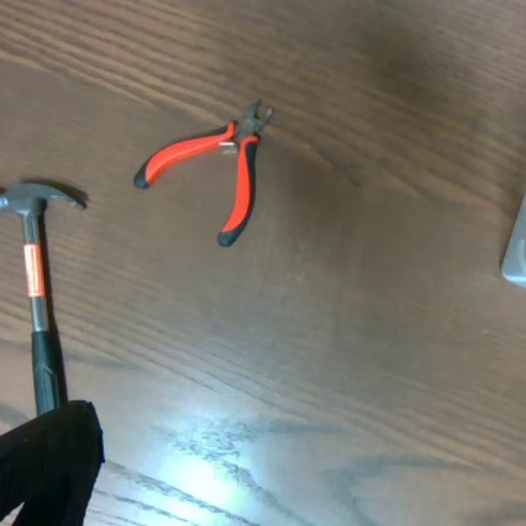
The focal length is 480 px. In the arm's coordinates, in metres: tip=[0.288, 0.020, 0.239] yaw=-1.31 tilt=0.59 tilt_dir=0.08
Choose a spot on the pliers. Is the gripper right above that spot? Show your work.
Pliers: at (240, 133)
Going straight down, the gripper lands at: (289, 351)
Gap right in the picture: about -0.039 m
Gap up in the picture: about 0.159 m
Picture right, in the arm's axes = (cos(yaw), sin(yaw)) = (cos(-1.31), sin(-1.31)) = (0.258, -0.966)
Picture up, in the arm's axes = (-sin(yaw), cos(yaw)) = (0.966, 0.258)
Move = gap right * picture right + gap up * picture up = -0.039 * (0.258, -0.966) + 0.159 * (0.966, 0.258) = (0.144, 0.079) m
Goal = tip + move = (0.288, 0.020) + (0.144, 0.079) = (0.432, 0.099) m
Length of the move = sqrt(0.144^2 + 0.079^2) = 0.164 m
Lined up (within 0.02 m)? 0.164 >= 0.02, so no
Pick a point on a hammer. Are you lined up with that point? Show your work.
Hammer: at (24, 199)
Going straight down, the gripper lands at: (289, 351)
Gap right in the picture: about -0.185 m
Gap up in the picture: about 0.103 m
Picture right, in the arm's axes = (cos(yaw), sin(yaw)) = (cos(-1.31), sin(-1.31)) = (0.258, -0.966)
Picture up, in the arm's axes = (-sin(yaw), cos(yaw)) = (0.966, 0.258)
Move = gap right * picture right + gap up * picture up = -0.185 * (0.258, -0.966) + 0.103 * (0.966, 0.258) = (0.052, 0.205) m
Goal = tip + move = (0.288, 0.020) + (0.052, 0.205) = (0.340, 0.225) m
Length of the move = sqrt(0.052^2 + 0.205^2) = 0.211 m
Lined up (within 0.02 m)? 0.211 >= 0.02, so no
